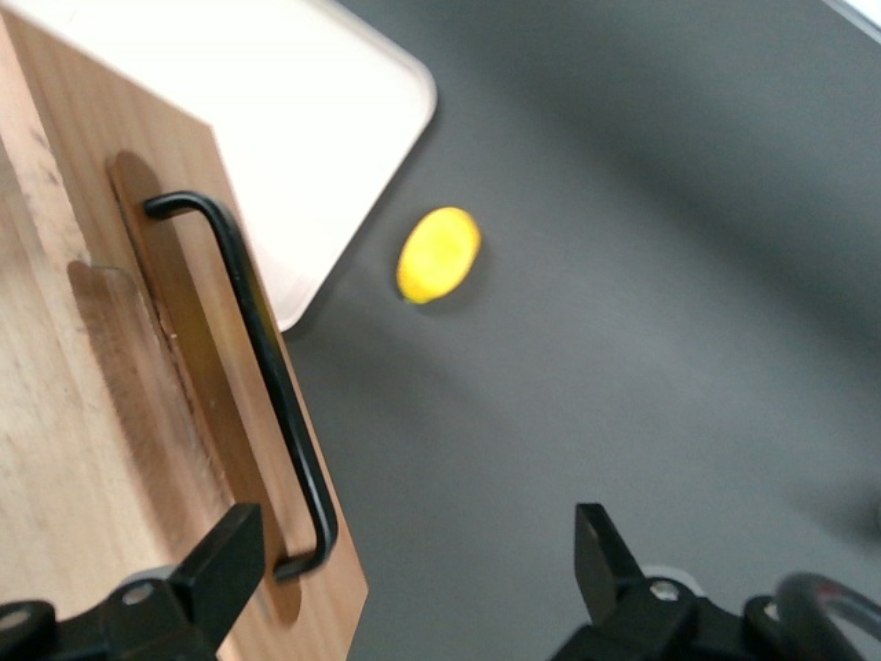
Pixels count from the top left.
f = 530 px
the lemon span across (mm): 57
the black handle near (163,207)/the lemon farther from lens: lemon
d(the lemon near (442,247), the black handle near (163,207)) (mm): 275
